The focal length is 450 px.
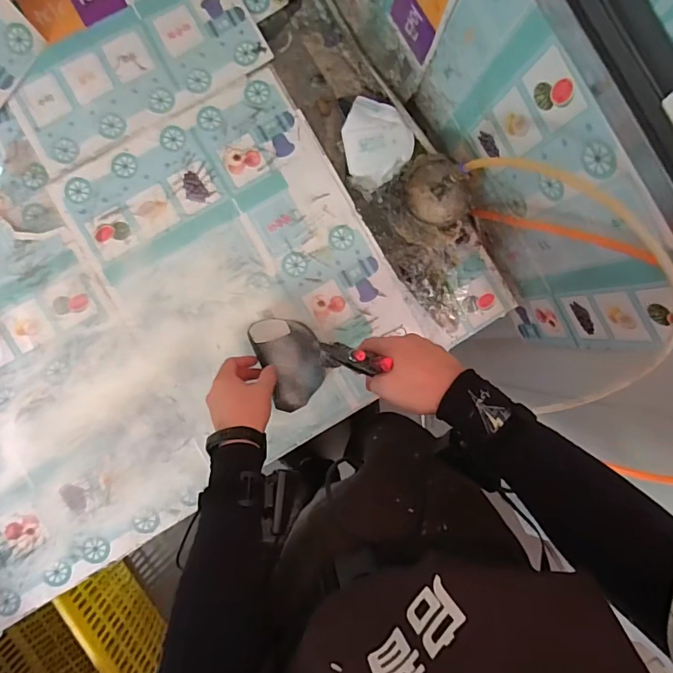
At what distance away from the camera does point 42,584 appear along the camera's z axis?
0.672m

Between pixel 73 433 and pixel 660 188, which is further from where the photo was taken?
pixel 73 433

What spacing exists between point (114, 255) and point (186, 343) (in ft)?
0.575

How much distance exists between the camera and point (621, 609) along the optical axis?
382 mm

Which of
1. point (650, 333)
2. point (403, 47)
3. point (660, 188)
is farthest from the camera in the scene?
point (403, 47)

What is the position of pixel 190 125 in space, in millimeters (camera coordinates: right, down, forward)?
(-225, -326, 693)

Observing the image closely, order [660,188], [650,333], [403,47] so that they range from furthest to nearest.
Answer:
[403,47], [650,333], [660,188]

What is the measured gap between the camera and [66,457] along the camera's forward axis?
0.671 metres

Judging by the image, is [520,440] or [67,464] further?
[67,464]

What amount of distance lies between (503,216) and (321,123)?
317mm

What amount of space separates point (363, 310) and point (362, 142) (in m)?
0.258

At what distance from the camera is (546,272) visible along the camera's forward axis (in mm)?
629

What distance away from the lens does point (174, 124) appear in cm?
69.2

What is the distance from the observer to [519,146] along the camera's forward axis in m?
0.539

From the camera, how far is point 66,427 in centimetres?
67.6

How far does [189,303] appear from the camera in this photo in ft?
2.263

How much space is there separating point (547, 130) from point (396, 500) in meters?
0.427

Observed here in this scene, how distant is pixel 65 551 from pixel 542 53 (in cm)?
88.7

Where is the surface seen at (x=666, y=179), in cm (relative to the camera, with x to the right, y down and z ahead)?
(28.9, -13.7, 39.3)

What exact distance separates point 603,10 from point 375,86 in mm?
401

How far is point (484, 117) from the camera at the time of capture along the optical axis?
0.566 metres

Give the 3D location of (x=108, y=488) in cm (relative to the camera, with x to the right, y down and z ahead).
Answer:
(-34.4, 23.0, 67.6)

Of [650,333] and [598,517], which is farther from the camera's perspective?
[650,333]
